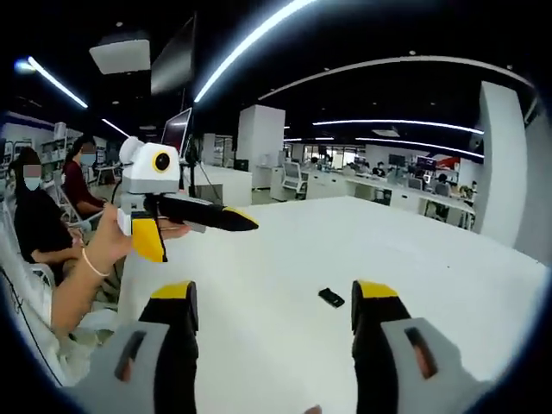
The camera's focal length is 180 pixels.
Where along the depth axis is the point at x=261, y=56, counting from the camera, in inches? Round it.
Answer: 91in.
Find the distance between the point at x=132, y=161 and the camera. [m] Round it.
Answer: 0.17m.
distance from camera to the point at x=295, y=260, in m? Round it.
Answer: 0.36m.
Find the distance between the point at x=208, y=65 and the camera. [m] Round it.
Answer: 2.52m.
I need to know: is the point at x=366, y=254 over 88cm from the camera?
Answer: No.
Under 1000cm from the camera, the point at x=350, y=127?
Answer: Yes.
